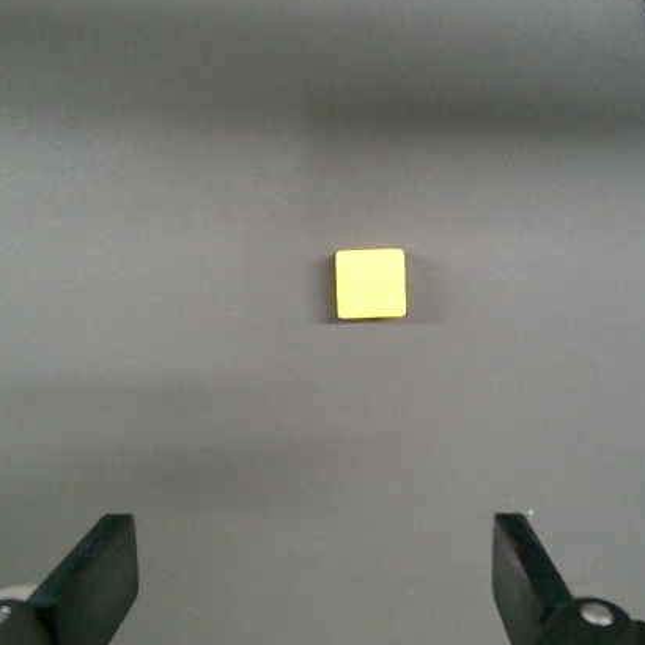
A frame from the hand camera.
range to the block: 44.9 centimetres.
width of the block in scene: 5.0 centimetres.
